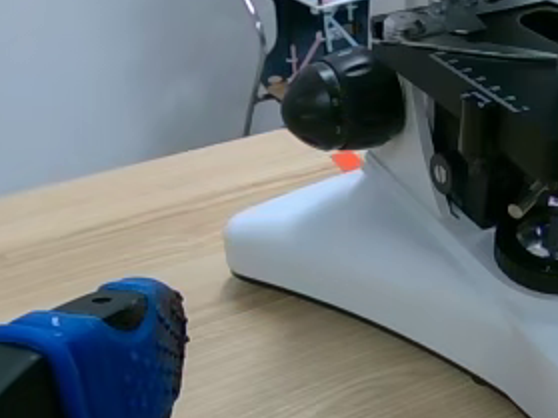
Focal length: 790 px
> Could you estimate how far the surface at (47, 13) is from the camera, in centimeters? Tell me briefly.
The surface at (47, 13) lies at roughly 154.6 centimeters from the camera.
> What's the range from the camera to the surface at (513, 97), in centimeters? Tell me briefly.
In this image, the depth of the surface at (513, 97) is roughly 29.0 centimeters.
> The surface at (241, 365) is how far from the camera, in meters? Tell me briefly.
The surface at (241, 365) lies at roughly 0.448 meters from the camera.
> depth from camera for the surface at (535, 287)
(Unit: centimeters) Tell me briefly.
From the lens, the surface at (535, 287) is about 36.6 centimeters away.
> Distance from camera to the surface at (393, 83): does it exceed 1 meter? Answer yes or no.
no
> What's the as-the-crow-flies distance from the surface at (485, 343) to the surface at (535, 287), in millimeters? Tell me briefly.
The surface at (485, 343) and the surface at (535, 287) are 39 millimeters apart.
